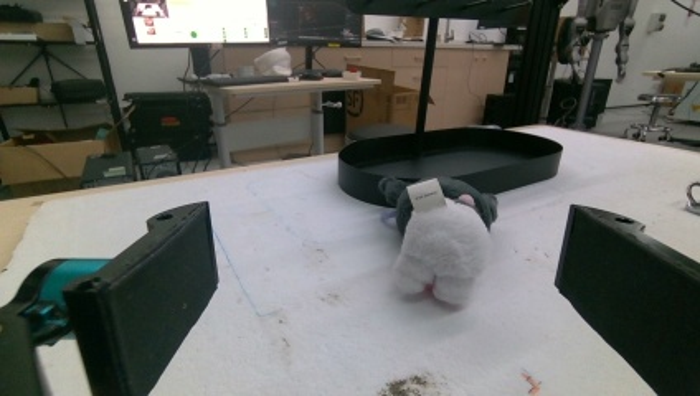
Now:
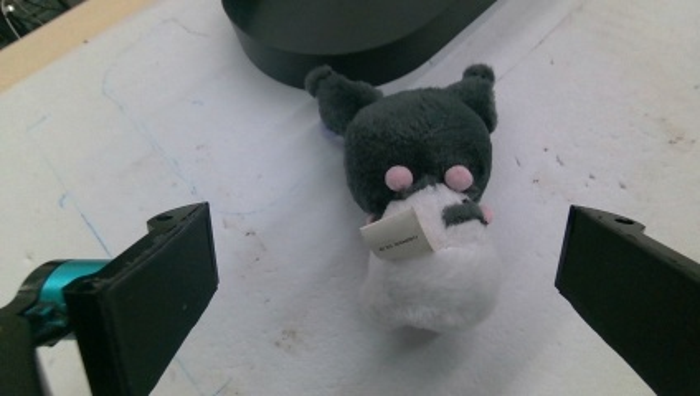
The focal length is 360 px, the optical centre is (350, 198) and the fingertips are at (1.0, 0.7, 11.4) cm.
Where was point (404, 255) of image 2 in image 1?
[428, 205]
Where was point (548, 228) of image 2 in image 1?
[537, 280]
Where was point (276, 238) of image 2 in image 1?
[337, 254]
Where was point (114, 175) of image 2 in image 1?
[239, 216]
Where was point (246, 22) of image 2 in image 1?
[352, 163]
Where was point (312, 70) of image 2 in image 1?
[384, 178]
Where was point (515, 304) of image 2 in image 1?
[510, 310]
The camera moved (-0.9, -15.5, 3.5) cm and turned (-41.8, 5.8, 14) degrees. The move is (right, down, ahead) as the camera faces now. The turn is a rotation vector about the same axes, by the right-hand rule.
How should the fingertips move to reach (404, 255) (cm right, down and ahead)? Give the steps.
In image 1: (428, 205)
Lens distortion: small
Without the rotation = (428, 205) rotated by (41.8, -5.8, -14) degrees = (368, -129)
Shift in y = -129 - 255 = -384 px
Pixels from centre = -129 - 198 = -327 px
Depth = (focal length · move down - pixels from centre · move ahead) / shift = (360 · (-15.5) - (-327) · 3.5) / (-384) = (-5580 - (-1144.5)) / (-384) = -4435.5 / (-384) = 11.6 cm
Right of the camera = (x - centre x) · depth / focal length = (404 - 350) · 11.6 / 360 = 1.7 cm
Down from the camera = (y - centre y) · depth / focal length = (255 - 198) · 11.6 / 360 = 1.8 cm
From the fingertips = (right, down, depth) - fingertips = (1.7, 1.8, 11.6) - (1.0, 0.7, 11.4) = (0.7, 1.1, 0.2) cm
Would the fingertips close on that exact spot? maybe
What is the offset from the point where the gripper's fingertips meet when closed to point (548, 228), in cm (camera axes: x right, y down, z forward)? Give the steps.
In image 1: (537, 280)
Lens distortion: small
Without the rotation = (537, 280) rotated by (41.8, -5.8, -14) degrees = (498, -49)
Shift in y = -49 - 228 = -277 px
Pixels from centre = -49 - 198 = -247 px
Depth = (focal length · move down - pixels from centre · move ahead) / shift = (360 · (-15.5) - (-247) · 3.5) / (-277) = (-5580 - (-864.5)) / (-277) = -4715.5 / (-277) = 17.0 cm
Right of the camera ≈ 9.5 cm
Down from the camera ≈ 1.4 cm
From the fingertips = (right, down, depth) - fingertips = (9.5, 1.4, 17.0) - (1.0, 0.7, 11.4) = (8.5, 0.7, 5.6) cm
Would the fingertips close on that exact spot? no
